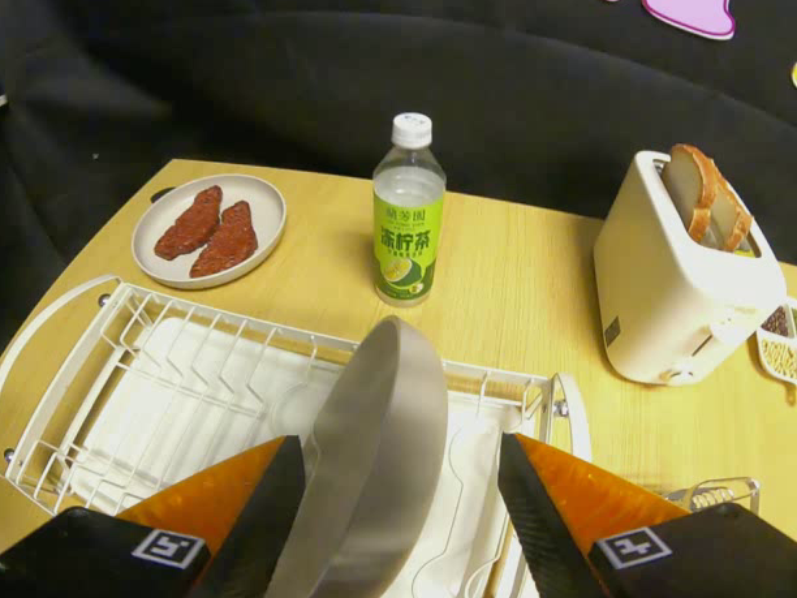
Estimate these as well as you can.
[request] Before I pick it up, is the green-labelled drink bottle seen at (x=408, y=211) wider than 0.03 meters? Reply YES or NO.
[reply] YES.
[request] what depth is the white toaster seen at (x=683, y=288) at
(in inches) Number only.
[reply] 10.6
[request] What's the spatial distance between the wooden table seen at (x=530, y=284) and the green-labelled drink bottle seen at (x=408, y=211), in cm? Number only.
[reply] 19.2
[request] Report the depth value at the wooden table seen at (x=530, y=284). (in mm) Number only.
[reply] 447
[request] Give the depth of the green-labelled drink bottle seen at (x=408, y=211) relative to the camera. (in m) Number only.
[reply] 0.322
